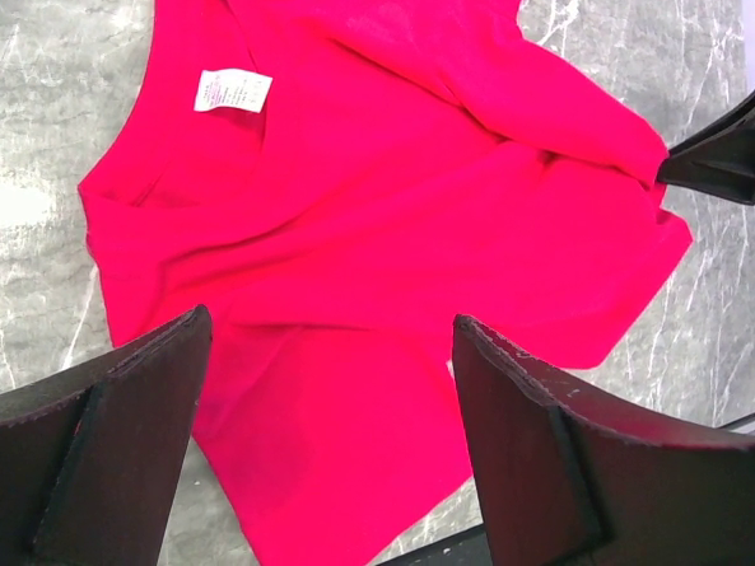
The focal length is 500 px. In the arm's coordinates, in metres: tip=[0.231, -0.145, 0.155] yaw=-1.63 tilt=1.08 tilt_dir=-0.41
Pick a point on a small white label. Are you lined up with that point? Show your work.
Small white label: pixel (233, 88)
Going straight down, the gripper lands at: (198, 316)
Gap right in the picture ≈ 0.007 m
Gap up in the picture ≈ 0.122 m
Picture right, in the arm's axes = (cos(yaw), sin(yaw)) = (cos(-1.63), sin(-1.63)) = (-0.059, -0.998)
Picture up, in the arm's axes = (-sin(yaw), cos(yaw)) = (0.998, -0.059)
Move = gap right · picture right + gap up · picture up = 0.007 · (-0.059, -0.998) + 0.122 · (0.998, -0.059) = (0.121, -0.014) m
New position = tip + move = (0.231, -0.145) + (0.121, -0.014) = (0.352, -0.159) m
Length of the move = √(0.121² + (-0.014)²) = 0.122 m
Lined up (within 0.02 m)? 0.122 ≥ 0.02, so no
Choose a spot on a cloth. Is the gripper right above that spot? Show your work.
Cloth: pixel (429, 171)
Going straight down, the gripper lands at: (198, 316)
Gap right in the picture ≈ 0.154 m
Gap up in the picture ≈ 0.103 m
Picture right, in the arm's axes = (cos(yaw), sin(yaw)) = (cos(-1.63), sin(-1.63)) = (-0.059, -0.998)
Picture up, in the arm's axes = (-sin(yaw), cos(yaw)) = (0.998, -0.059)
Move = gap right · picture right + gap up · picture up = 0.154 · (-0.059, -0.998) + 0.103 · (0.998, -0.059) = (0.094, -0.160) m
New position = tip + move = (0.231, -0.145) + (0.094, -0.160) = (0.325, -0.305) m
Length of the move = √(0.094² + (-0.160)²) = 0.186 m
Lined up (within 0.02 m)? 0.186 ≥ 0.02, so no
